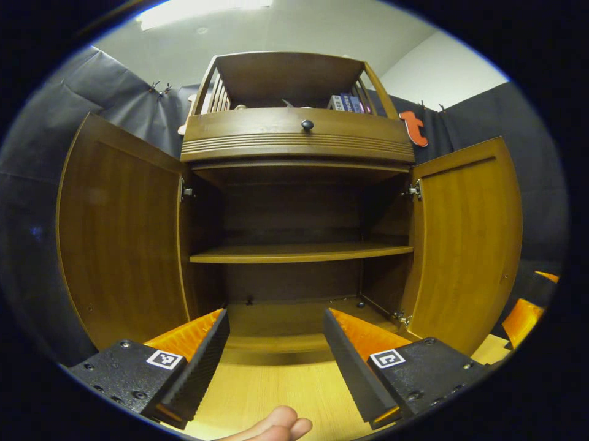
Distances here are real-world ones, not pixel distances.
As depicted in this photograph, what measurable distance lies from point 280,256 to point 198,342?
31.0 centimetres

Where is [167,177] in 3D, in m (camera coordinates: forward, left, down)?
(0.290, 0.224, -0.090)

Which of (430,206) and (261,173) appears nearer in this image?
(430,206)

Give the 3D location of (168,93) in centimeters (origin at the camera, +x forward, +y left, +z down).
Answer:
(69.6, 67.6, -82.3)

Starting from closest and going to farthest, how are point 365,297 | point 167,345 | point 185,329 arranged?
point 167,345 → point 185,329 → point 365,297

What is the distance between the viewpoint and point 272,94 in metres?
0.69

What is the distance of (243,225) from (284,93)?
0.68m

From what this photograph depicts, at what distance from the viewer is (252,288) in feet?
2.37

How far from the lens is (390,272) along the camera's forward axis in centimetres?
52.2

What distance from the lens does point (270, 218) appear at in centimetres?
68.6

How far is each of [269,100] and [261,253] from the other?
0.76 meters

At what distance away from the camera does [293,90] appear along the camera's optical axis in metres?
0.68

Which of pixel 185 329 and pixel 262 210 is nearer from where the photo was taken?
pixel 185 329

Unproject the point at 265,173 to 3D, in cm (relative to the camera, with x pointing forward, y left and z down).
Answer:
(44.2, 6.5, -12.6)

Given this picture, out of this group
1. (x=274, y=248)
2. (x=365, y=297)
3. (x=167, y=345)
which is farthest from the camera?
(x=365, y=297)

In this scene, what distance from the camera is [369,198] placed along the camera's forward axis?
648 mm

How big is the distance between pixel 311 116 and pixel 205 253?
42.7 cm

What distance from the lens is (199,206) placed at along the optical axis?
1.397ft

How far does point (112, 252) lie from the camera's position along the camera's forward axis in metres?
0.16

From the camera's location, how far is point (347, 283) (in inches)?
28.69

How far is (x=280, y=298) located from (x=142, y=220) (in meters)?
0.64

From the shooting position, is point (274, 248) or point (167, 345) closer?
point (167, 345)

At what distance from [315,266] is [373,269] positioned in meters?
0.22
